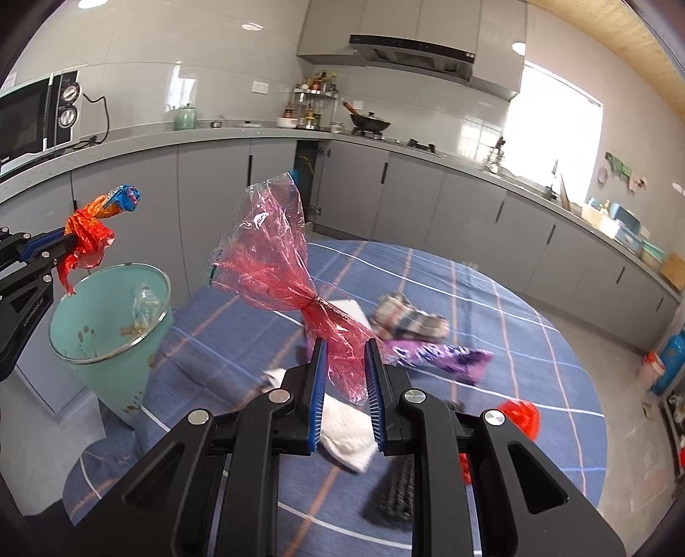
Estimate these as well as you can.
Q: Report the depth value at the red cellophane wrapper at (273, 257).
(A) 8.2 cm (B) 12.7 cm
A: (B)
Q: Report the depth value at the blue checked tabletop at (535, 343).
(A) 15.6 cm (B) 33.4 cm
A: (B)
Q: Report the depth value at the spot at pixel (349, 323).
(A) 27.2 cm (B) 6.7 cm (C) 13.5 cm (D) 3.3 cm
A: (C)
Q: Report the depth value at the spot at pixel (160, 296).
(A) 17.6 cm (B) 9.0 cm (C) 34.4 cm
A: (C)
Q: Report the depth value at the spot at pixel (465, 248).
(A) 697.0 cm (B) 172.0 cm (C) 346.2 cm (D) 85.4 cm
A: (B)
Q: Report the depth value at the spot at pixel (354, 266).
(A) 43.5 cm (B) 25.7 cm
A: (A)
